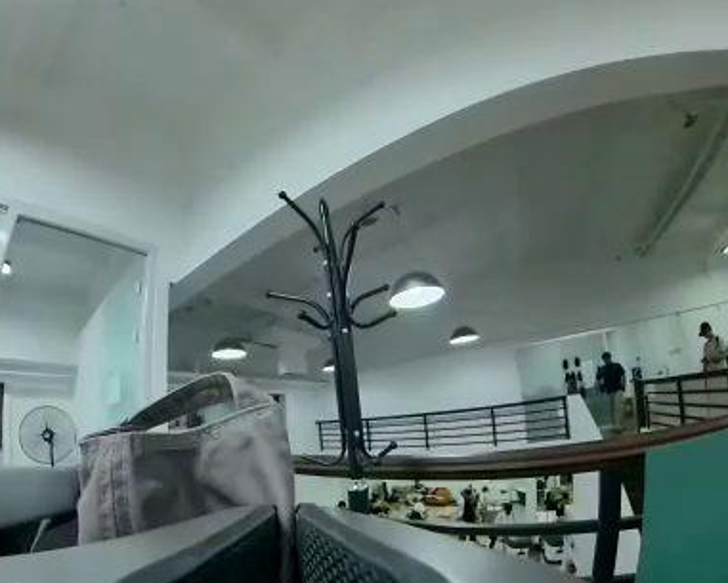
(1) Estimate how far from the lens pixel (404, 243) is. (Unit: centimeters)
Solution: 388.6
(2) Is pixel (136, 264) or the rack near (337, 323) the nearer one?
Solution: rack near (337, 323)
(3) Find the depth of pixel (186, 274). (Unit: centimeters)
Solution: 170.7
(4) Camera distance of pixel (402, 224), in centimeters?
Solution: 354.0
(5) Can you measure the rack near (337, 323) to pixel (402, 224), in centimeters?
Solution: 302.4
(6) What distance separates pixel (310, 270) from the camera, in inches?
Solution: 163.3
